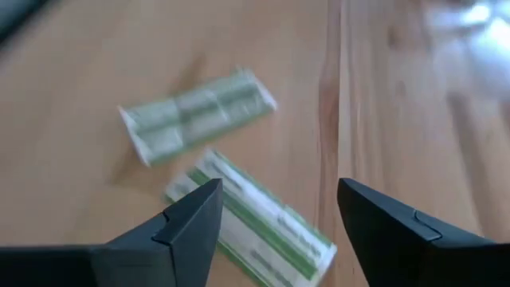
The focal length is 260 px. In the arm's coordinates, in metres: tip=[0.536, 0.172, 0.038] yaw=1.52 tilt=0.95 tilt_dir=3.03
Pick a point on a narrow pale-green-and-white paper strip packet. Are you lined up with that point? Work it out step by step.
Narrow pale-green-and-white paper strip packet: at (272, 243)
Going straight down, the gripper lands at: (274, 214)
Offset right in the picture: about -0.001 m
Offset up in the picture: about -0.014 m
Picture right, in the arm's axes = (cos(yaw), sin(yaw)) = (cos(1.52), sin(1.52)) = (0.051, 0.999)
Picture up, in the arm's axes = (-sin(yaw), cos(yaw)) = (-0.999, 0.051)
Move = offset right * picture right + offset up * picture up = -0.001 * (0.051, 0.999) + (-0.014) * (-0.999, 0.051) = (0.014, -0.002) m
New position = tip + move = (0.536, 0.172) + (0.014, -0.002) = (0.550, 0.170) m
Length of the move = sqrt(0.014^2 + (-0.002)^2) = 0.014 m
Lined up (within 0.02 m)? 0.014 < 0.02, so yes
